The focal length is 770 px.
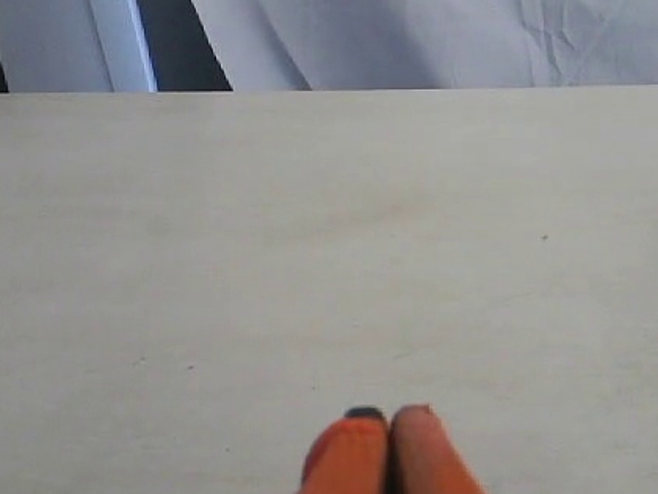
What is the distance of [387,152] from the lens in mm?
553

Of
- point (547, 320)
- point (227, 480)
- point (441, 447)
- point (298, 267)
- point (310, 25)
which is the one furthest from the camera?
point (310, 25)

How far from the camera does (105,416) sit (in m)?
0.359

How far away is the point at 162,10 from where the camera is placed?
957mm

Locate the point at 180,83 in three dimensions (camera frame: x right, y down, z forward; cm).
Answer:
(-18.8, -20.8, 100.8)

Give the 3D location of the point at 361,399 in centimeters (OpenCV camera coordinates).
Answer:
(1.5, 7.0, 35.4)

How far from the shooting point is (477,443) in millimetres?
327

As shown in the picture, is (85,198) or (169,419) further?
(85,198)

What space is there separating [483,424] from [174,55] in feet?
2.529

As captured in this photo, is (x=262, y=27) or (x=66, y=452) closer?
(x=66, y=452)

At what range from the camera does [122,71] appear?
100.8cm

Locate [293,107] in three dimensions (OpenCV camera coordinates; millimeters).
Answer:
(-28, -114, 632)

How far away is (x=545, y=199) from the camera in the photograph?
0.486m

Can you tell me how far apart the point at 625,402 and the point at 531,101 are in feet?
1.089

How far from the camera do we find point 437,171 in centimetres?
52.6

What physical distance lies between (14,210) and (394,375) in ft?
0.964

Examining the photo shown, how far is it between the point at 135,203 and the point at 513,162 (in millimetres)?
257

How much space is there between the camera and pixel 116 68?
1.008m

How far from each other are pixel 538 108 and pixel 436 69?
0.580ft

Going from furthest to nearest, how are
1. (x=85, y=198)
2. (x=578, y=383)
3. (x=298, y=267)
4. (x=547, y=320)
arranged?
(x=85, y=198), (x=298, y=267), (x=547, y=320), (x=578, y=383)

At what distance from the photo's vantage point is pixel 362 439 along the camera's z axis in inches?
3.98

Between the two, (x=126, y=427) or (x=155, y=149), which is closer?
(x=126, y=427)

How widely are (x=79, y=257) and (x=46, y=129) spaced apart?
199mm
